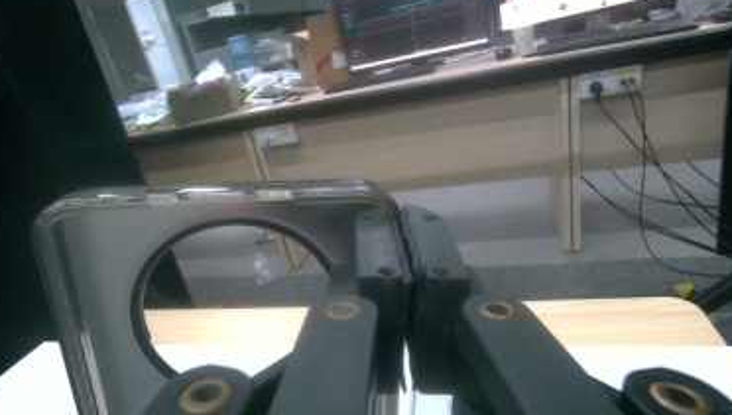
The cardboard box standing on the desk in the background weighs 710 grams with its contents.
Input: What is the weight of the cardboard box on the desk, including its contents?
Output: The cardboard box weighs 710 grams with its contents.
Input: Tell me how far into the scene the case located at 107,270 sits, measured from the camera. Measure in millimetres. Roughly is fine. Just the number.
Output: 131
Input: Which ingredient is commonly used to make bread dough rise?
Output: Yeast is commonly used to make bread dough rise.
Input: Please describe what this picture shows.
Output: A black gripper holds a translucent phone case above a table, with a cluttered desk, monitors and hanging cables in the background.
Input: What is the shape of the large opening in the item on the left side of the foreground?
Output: Round, like a circle
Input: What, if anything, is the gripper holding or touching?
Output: The gripper is holding a translucent phone case between its fingers.
